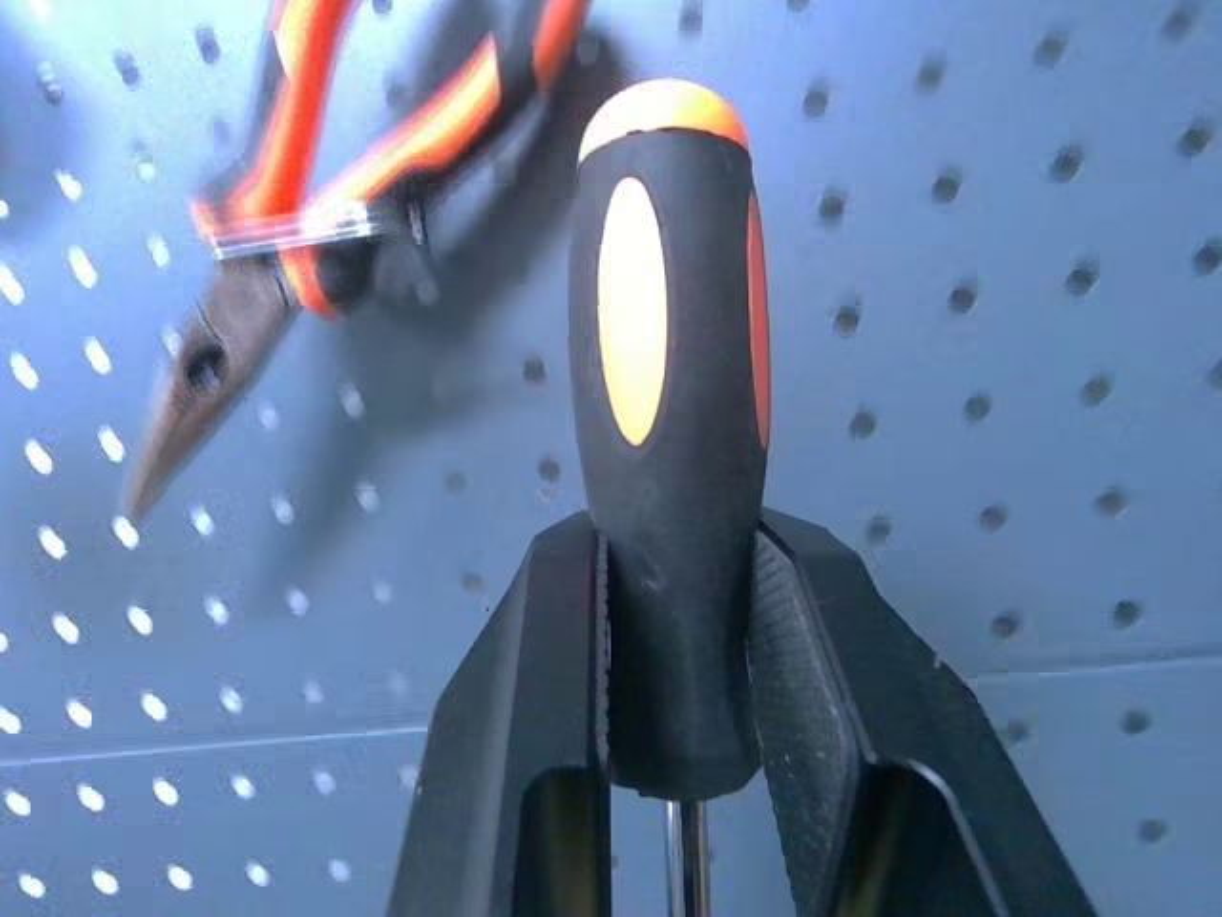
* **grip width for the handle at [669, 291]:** 21 mm.
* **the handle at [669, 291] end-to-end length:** 80 mm.
